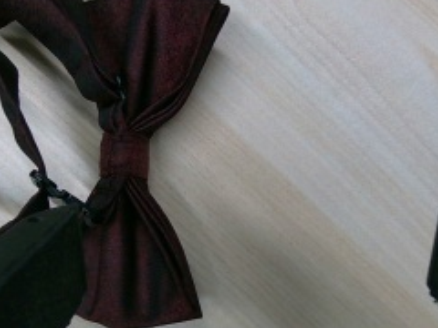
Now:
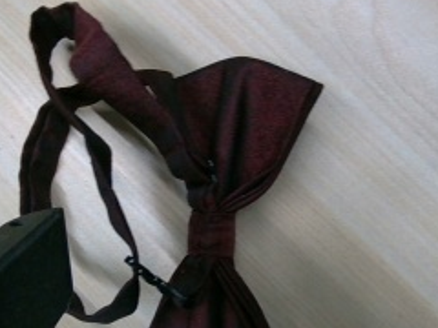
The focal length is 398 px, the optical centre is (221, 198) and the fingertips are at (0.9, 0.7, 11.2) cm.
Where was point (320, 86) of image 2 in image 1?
[226, 8]
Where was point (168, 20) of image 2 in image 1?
out of view
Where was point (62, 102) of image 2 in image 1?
out of view
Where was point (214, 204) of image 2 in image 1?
[124, 123]
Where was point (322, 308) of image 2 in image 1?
[233, 230]
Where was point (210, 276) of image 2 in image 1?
[121, 193]
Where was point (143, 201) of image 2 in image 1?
[56, 130]
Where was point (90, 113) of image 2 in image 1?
out of view
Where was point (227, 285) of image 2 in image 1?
[138, 203]
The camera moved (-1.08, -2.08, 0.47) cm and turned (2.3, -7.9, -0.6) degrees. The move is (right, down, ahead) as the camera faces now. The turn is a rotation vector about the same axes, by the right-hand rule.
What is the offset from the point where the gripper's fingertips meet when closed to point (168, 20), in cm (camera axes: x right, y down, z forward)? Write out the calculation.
In image 1: out of view, so can't triangulate
Depth ≈ 15.5 cm
Right of the camera = (x - centre x) × depth / focal length = (168 - 221) × 15.5 / 398 = -2.1 cm
Down from the camera = (y - centre y) × depth / focal length = (20 - 198) × 15.5 / 398 = -6.9 cm
Offset = (right, down, depth) - fingertips = (-2.1, -6.9, 15.5) - (0.9, 0.7, 11.2) = (-3.0, -7.6, 4.3) cm
Would the fingertips close on that exact spot? no
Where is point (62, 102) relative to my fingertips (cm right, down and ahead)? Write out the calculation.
In image 1: out of view, so can't triangulate
Depth ≈ 15.6 cm
Right of the camera = (x - centre x) × depth / focal length = (62 - 221) × 15.6 / 398 = -6.2 cm
Down from the camera = (y - centre y) × depth / focal length = (102 - 198) × 15.6 / 398 = -3.8 cm
Offset = (right, down, depth) - fingertips = (-6.2, -3.8, 15.6) - (0.9, 0.7, 11.2) = (-7.1, -4.5, 4.4) cm
Would the fingertips close on that exact spot? no
